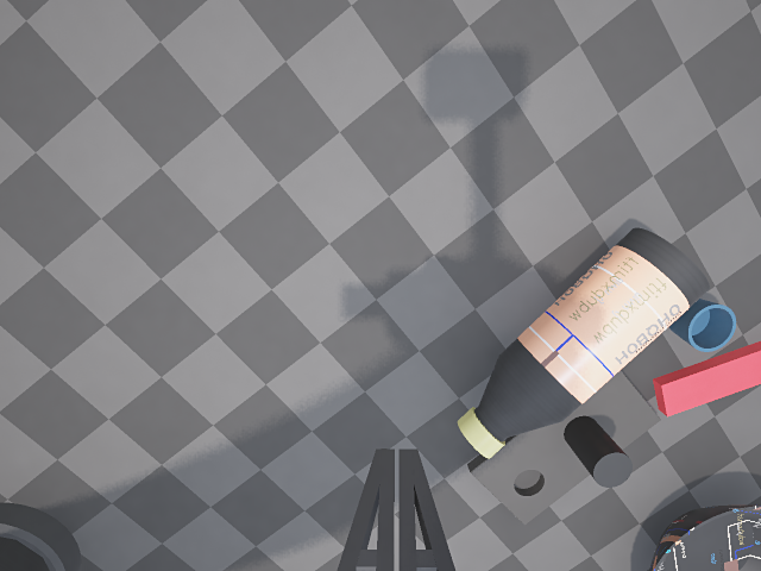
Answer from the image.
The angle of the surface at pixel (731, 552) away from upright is 90°.
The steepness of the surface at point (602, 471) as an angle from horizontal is 0°.
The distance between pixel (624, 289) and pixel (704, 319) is 10.2 cm.
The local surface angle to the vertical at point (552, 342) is 34°.
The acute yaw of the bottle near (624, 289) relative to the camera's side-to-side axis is 46°.
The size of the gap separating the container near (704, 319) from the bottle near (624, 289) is 1.8 cm.
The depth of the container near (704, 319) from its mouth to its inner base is 1.8 cm.
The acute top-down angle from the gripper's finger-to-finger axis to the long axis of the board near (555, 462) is 42°.
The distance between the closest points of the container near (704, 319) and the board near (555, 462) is 4.4 cm.
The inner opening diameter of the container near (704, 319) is 2.8 cm.
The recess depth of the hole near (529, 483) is 0.8 cm.
